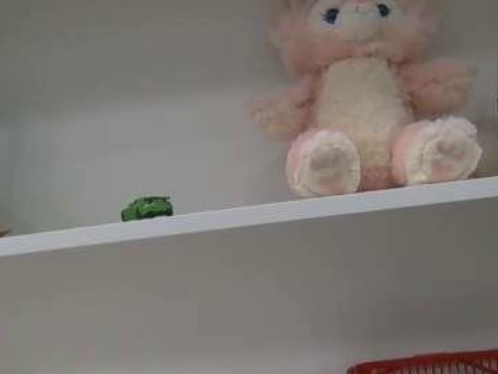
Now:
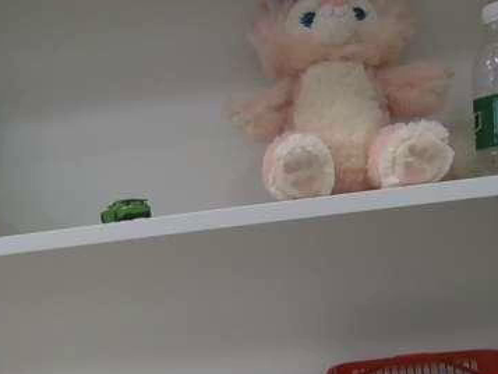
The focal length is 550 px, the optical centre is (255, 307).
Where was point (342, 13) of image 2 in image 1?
[366, 9]
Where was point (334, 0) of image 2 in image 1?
out of view
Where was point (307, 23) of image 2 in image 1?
[330, 19]
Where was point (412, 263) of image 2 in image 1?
[431, 262]
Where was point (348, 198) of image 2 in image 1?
[372, 196]
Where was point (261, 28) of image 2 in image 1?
[282, 25]
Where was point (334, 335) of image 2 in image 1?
[352, 335]
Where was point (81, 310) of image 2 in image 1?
[97, 310]
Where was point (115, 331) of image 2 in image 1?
[131, 331]
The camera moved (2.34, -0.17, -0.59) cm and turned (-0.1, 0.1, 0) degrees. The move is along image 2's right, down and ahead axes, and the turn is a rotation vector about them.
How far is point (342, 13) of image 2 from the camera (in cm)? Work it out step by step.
Same point in image 1: (366, 9)
Lens distortion: small
Corrected for the turn = (366, 9) rotated by (0.1, -0.1, 0) degrees = (365, 8)
Parallax in x = 365 - 342 = 23 px
Pixels from centre = 365 - 255 = 110 px
Depth = (focal length * move right - pixels from centre * move ahead) / parallax = (550 * 2.34 - 110 * (-0.59)) / 23 = (1287 - (-64.9)) / 23 = 1351.9 / 23 = 58.8 cm
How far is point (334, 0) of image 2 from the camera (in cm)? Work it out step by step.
Same point in image 1: out of view, so can't triangulate
Depth by eye ~ 59.6 cm
